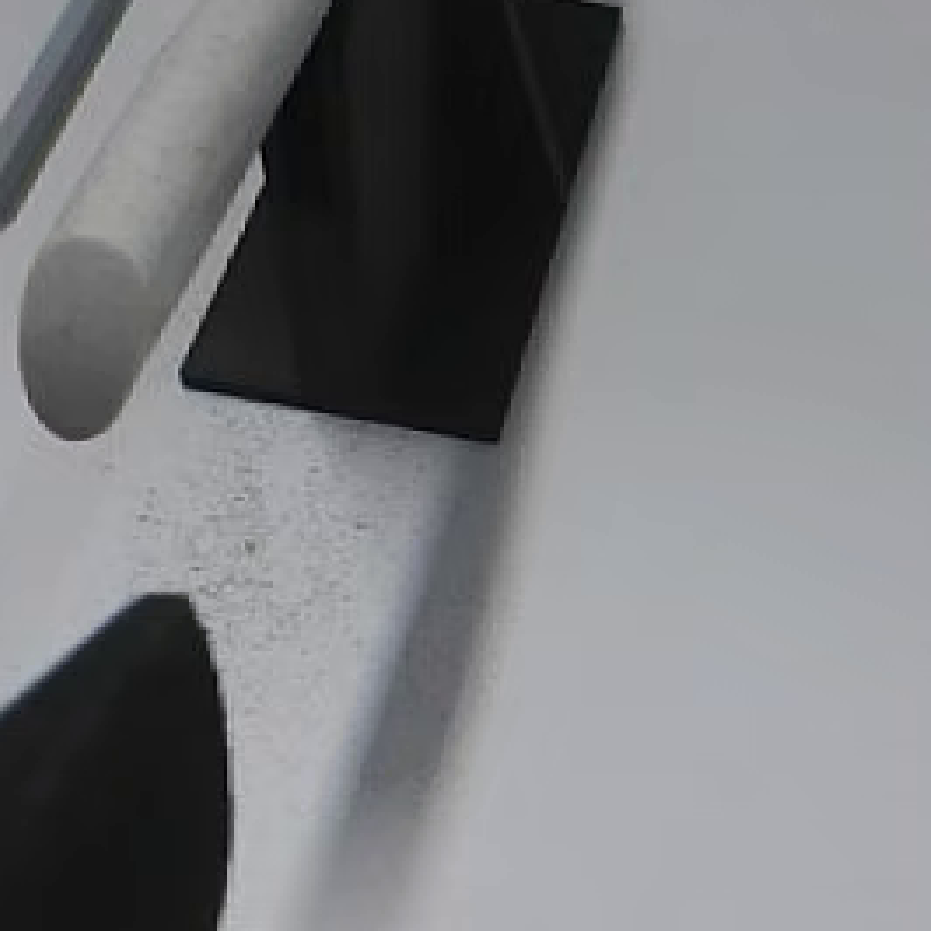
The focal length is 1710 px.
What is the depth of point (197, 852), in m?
0.111
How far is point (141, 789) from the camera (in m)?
0.100
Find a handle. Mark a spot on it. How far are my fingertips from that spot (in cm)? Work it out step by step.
Where the fingertips would meet: pixel (683, 721), depth ≈ 12.1 cm
Handle: pixel (106, 285), depth ≈ 24.8 cm
Forward = object depth − fingertip depth = 24.8 − 12.1 = 12.7 cm
Right of the fingertips ≈ -8.4 cm
Down from the fingertips ≈ -3.6 cm
Distance = √(forward² + right² + down²) = √(12.7² + (-8.4)² + (-3.6)²) = 15.6 cm
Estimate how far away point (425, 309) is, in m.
0.428
